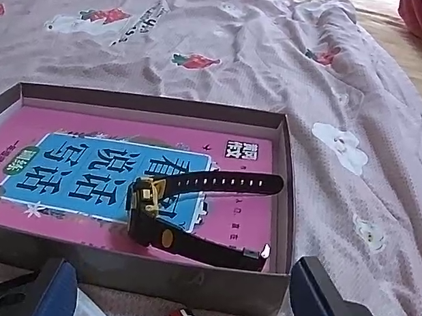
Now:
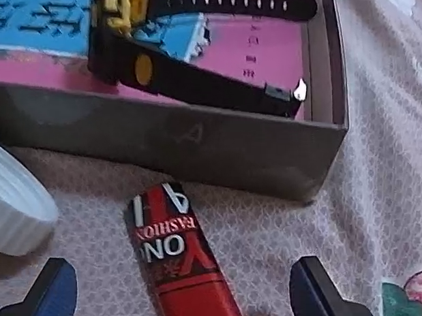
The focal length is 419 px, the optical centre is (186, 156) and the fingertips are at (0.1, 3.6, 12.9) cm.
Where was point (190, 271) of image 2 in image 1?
out of view
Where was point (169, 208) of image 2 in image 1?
out of view
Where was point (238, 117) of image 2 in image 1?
[225, 271]
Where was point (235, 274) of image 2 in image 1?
out of view
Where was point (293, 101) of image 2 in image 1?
[261, 258]
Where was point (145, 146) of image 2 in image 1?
[167, 286]
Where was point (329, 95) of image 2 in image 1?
[285, 253]
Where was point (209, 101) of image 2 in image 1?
[208, 260]
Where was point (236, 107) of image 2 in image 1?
[224, 265]
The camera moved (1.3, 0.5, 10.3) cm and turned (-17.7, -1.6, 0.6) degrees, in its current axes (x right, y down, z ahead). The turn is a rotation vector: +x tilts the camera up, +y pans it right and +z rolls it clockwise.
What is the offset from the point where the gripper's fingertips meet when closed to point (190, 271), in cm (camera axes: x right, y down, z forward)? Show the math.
In image 1: out of view, so can't triangulate
Depth ~ 13.5 cm
Right of the camera = (x - centre x) * depth / focal length = (190 - 186) * 13.5 / 419 = 0.1 cm
Down from the camera = (y - centre y) * depth / focal length = (271 - 156) * 13.5 / 419 = 3.7 cm
Offset = (right, down, depth) - fingertips = (0.1, 3.7, 13.5) - (0.1, 3.6, 12.9) = (0.0, 0.1, 0.6) cm
Is that point where the fingertips would close? maybe
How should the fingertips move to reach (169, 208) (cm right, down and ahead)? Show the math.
In image 1: out of view, so can't triangulate
Depth ~ 15.2 cm
Right of the camera = (x - centre x) * depth / focal length = (169 - 186) * 15.2 / 419 = -0.6 cm
Down from the camera = (y - centre y) * depth / focal length = (208 - 156) * 15.2 / 419 = 1.9 cm
Offset = (right, down, depth) - fingertips = (-0.6, 1.9, 15.2) - (0.1, 3.6, 12.9) = (-0.7, -1.7, 2.3) cm
Is that point where the fingertips would close? no
